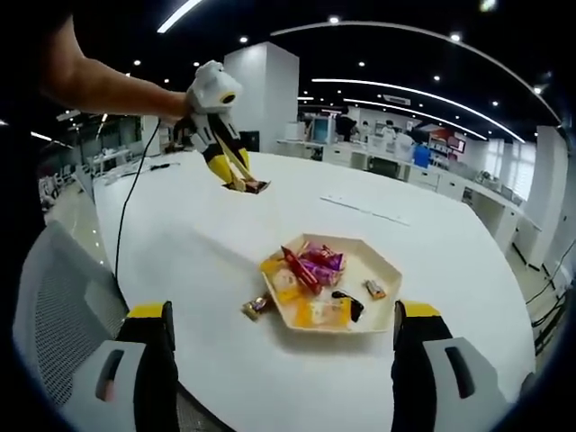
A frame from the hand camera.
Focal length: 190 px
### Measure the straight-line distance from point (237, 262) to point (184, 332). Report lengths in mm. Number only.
156

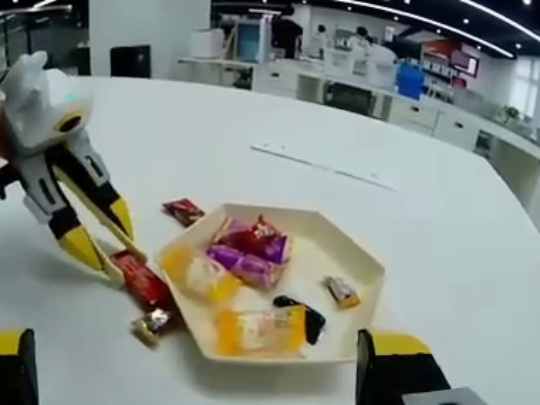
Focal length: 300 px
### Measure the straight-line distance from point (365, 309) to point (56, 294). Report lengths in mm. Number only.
290

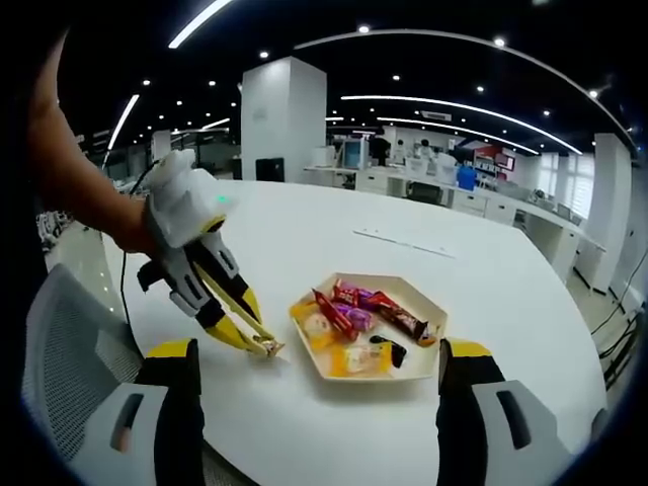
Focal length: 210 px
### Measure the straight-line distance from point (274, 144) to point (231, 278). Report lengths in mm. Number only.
2945

